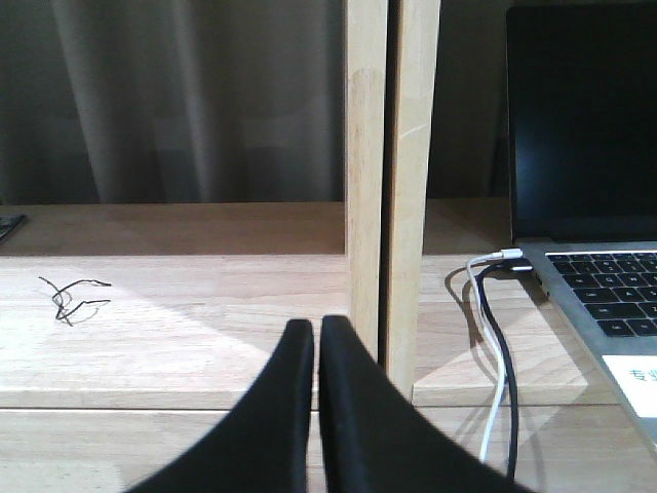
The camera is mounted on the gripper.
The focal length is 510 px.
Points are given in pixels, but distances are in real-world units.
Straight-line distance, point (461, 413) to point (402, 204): 159 millimeters.
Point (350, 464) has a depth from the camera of 64 millimeters.
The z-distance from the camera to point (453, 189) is 654 millimeters.
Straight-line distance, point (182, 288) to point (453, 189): 375 millimeters.
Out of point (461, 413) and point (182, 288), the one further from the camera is point (182, 288).
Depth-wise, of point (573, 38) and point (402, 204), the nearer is point (402, 204).
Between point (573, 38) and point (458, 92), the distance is 148 millimeters.
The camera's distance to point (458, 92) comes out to 601 millimeters.
